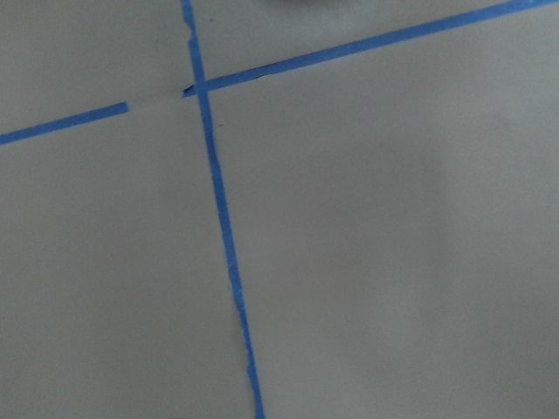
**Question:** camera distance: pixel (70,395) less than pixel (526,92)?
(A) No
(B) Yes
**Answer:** (A) No

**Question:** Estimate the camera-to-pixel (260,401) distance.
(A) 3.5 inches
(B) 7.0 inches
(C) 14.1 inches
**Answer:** (C) 14.1 inches

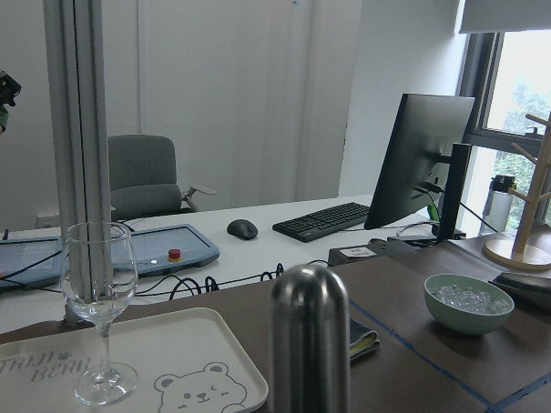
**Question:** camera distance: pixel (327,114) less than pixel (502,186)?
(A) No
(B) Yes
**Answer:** (A) No

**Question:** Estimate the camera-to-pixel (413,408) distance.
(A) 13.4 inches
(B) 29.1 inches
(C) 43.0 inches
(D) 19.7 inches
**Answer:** (D) 19.7 inches

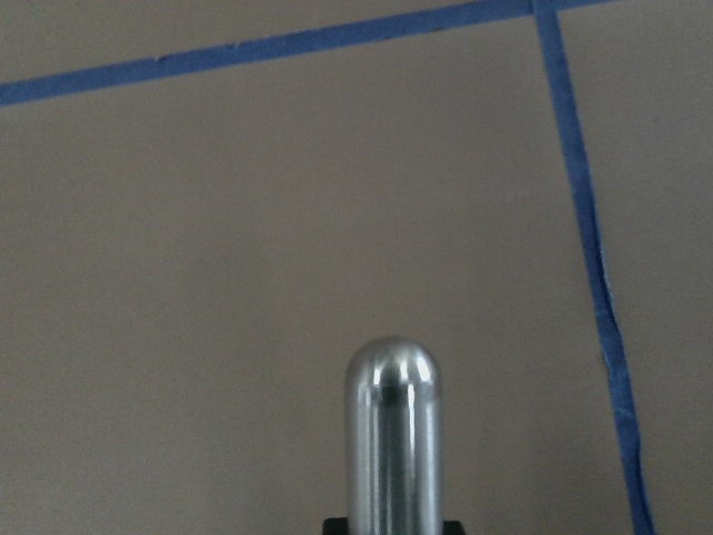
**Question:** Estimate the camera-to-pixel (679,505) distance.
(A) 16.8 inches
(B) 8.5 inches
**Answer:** (B) 8.5 inches

